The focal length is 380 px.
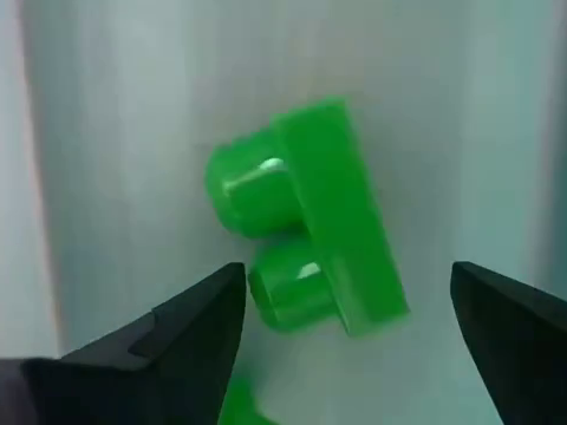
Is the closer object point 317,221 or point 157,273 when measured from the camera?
point 317,221

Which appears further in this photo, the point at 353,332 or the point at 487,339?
the point at 353,332

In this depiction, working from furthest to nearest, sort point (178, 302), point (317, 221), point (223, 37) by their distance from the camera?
point (223, 37) > point (317, 221) > point (178, 302)

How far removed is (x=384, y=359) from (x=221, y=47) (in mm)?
126

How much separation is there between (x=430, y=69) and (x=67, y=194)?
12.4cm

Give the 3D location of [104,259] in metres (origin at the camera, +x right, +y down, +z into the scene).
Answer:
(-0.056, 0.015, 0.124)

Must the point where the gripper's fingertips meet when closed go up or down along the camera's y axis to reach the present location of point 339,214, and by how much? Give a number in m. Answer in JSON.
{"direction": "up", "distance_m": 0.020}

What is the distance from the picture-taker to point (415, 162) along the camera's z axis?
13.5cm

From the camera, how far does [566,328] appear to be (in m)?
0.062

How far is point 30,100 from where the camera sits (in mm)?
113

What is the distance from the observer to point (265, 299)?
0.358 ft

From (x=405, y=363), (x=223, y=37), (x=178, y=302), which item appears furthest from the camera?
(x=405, y=363)

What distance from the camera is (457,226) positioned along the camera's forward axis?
14.2 cm

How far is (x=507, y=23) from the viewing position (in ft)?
0.426

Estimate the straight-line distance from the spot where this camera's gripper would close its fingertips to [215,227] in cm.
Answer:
4.7

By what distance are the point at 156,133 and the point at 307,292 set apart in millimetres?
66

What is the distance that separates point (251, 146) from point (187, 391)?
0.061 m

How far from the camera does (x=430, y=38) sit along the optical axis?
127 millimetres

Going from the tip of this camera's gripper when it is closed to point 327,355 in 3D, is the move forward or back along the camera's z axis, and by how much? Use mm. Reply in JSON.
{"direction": "forward", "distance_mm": 34}

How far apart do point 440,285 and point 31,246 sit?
0.460 ft

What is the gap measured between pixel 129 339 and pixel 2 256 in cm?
8.2

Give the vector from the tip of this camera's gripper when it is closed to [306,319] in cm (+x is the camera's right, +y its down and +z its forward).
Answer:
(-1.1, 1.1, 0.2)

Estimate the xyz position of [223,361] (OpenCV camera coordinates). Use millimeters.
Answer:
(-14, 36, 93)

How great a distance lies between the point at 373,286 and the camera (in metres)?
0.103

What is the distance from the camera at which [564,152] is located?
0.144m

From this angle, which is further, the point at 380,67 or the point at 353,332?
the point at 380,67

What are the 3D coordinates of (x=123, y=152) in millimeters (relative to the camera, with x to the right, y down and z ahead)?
(-48, -18, 119)
